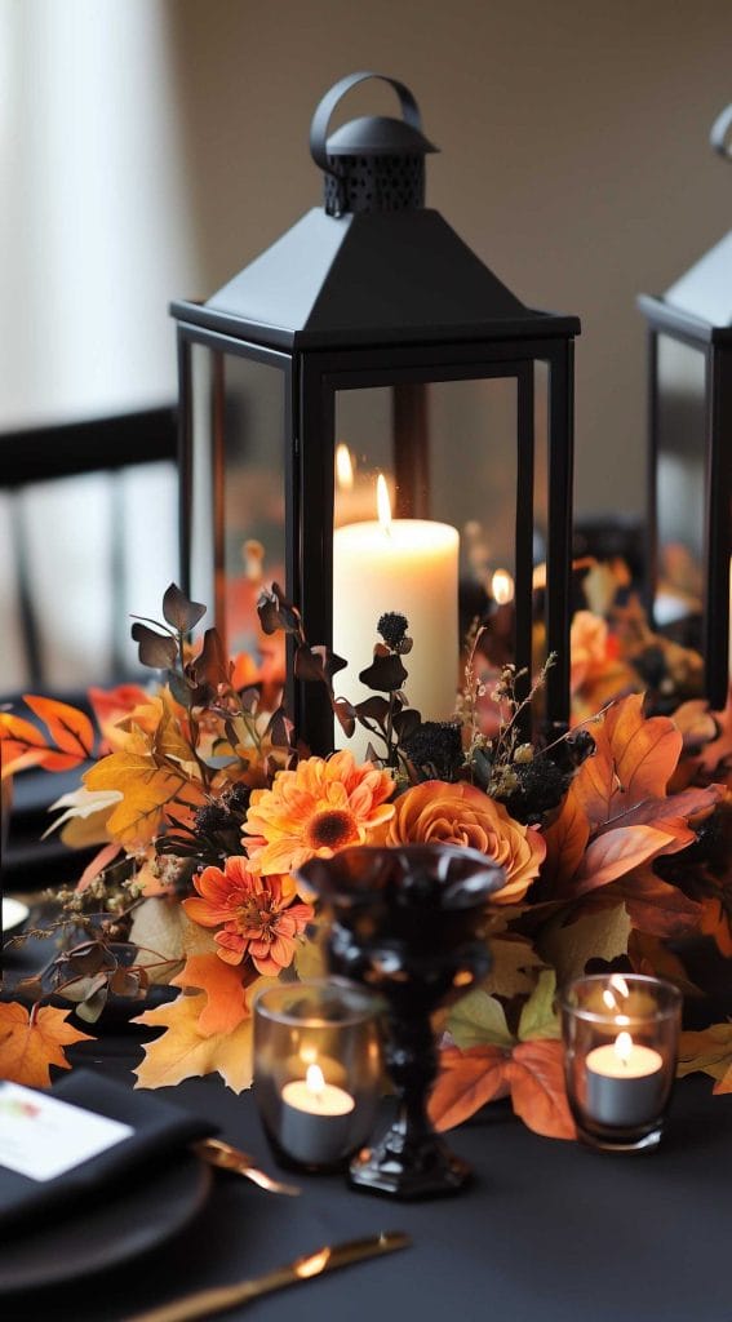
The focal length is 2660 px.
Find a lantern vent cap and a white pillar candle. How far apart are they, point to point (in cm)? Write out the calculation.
Lantern vent cap: pixel (378, 138), depth ≈ 141.5 cm
White pillar candle: pixel (402, 590), depth ≈ 139.3 cm
Gap in the image plane ≈ 24.2 cm
Depth gap = 141.5 - 139.3 = 2.2 cm
Distance = √(gap in the image plane² + depth gap²) = √(24.2² + 2.2²) = 24.3 cm
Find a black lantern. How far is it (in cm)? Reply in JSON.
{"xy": [394, 411], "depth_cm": 138.2}
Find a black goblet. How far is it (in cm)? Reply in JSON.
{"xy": [412, 977], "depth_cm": 114.6}
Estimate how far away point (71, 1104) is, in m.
1.22
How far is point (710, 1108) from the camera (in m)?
1.29
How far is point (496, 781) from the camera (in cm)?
132.7
